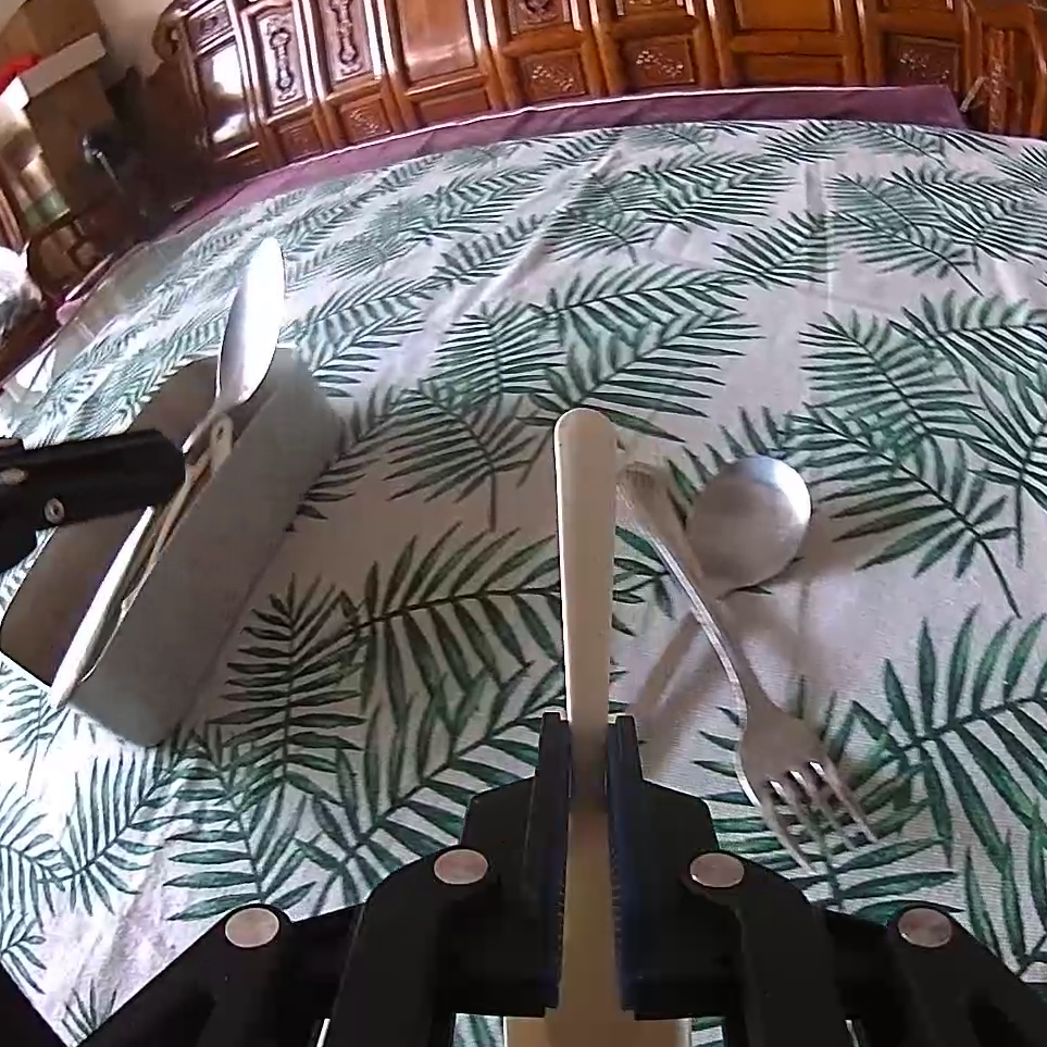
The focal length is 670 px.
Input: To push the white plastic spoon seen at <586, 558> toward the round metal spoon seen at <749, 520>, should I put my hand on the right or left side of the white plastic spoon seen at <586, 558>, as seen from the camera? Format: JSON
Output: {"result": "left"}
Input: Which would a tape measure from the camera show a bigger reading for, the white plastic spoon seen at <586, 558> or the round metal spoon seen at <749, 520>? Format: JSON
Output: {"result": "the round metal spoon"}
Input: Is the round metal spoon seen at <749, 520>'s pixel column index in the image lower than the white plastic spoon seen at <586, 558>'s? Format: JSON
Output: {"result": "no"}
